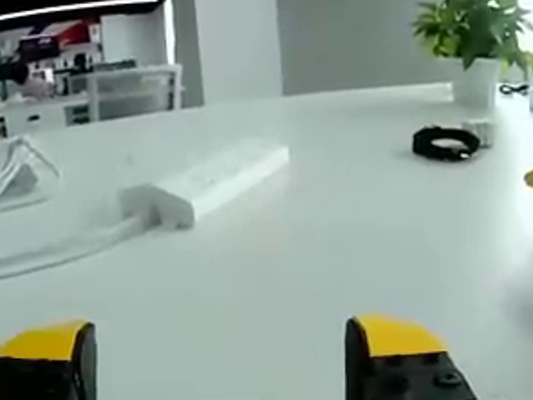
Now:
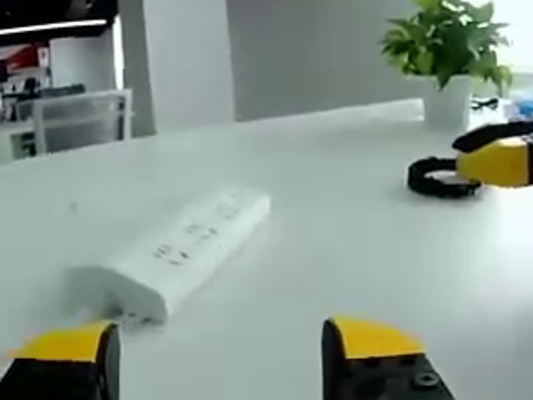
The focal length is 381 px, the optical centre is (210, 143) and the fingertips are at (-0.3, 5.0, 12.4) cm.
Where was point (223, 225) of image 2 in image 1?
[248, 160]
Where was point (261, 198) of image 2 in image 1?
[282, 148]
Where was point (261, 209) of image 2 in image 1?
[281, 156]
